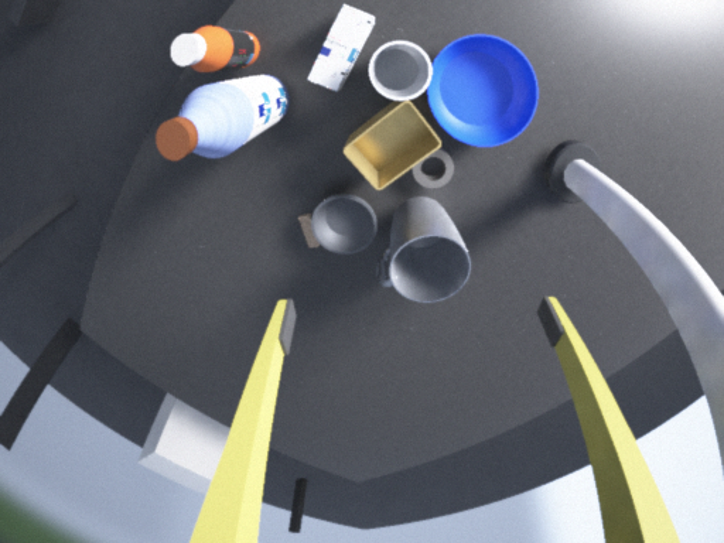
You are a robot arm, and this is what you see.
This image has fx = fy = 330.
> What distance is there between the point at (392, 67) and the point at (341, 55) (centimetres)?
7.0
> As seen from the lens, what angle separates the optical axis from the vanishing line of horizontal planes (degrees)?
54
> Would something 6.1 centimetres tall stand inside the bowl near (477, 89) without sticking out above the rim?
no
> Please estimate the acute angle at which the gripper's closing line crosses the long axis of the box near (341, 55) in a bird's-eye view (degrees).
64
